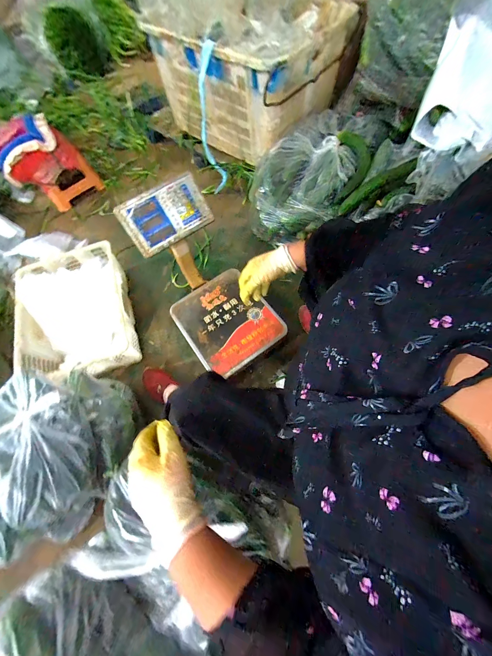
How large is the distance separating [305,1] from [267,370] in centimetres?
140.7

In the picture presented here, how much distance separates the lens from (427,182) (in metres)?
0.66

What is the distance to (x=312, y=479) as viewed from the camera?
0.23 meters

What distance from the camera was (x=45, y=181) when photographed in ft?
3.95

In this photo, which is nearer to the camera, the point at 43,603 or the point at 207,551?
the point at 207,551

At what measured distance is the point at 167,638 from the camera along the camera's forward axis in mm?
373

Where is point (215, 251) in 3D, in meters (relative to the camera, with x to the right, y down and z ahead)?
(-0.139, -0.354, 1.163)

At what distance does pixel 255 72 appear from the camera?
2.528 feet

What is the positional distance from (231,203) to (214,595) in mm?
1355

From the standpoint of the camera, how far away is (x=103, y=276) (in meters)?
1.01

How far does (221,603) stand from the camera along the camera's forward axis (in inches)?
9.10

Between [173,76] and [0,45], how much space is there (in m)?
1.53

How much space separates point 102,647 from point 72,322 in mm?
912

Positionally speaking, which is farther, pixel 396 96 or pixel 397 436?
pixel 396 96

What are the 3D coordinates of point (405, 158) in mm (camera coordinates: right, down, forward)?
(457, -485, 718)

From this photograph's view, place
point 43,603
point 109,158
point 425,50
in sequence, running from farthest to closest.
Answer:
point 109,158 → point 425,50 → point 43,603

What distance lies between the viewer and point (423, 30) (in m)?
0.67

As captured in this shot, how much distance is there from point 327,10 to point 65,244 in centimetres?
139.3

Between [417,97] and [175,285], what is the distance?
1065 millimetres

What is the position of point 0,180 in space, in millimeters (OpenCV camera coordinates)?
(-1233, -740, 1260)

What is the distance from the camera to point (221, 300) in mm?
912

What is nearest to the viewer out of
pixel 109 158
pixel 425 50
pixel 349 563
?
pixel 349 563

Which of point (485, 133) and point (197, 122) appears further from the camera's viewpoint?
point (197, 122)
